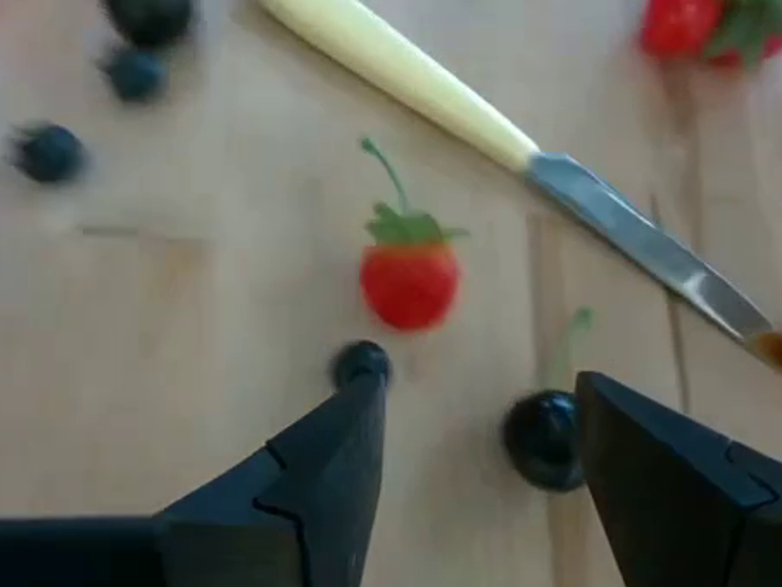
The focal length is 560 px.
Reading the photo as a north-up map, which of the small strawberry located at x=409, y=282 or the dark cherry located at x=542, y=432 would you reach first when walking in from its northern edge?
Answer: the small strawberry
Rotating the picture 90 degrees counterclockwise, which would sit farther left, the dark cherry located at x=542, y=432 or the small strawberry located at x=409, y=282?
Answer: the small strawberry
A box must be placed so both the small strawberry located at x=409, y=282 and the dark cherry located at x=542, y=432 are to its left in the image. Which one should it sit just beside, the dark cherry located at x=542, y=432 or the small strawberry located at x=409, y=282?
Answer: the dark cherry
Which side of the dark cherry located at x=542, y=432 is the midpoint between the dark cherry located at x=542, y=432 and the small strawberry located at x=409, y=282, right or left?
Answer: left
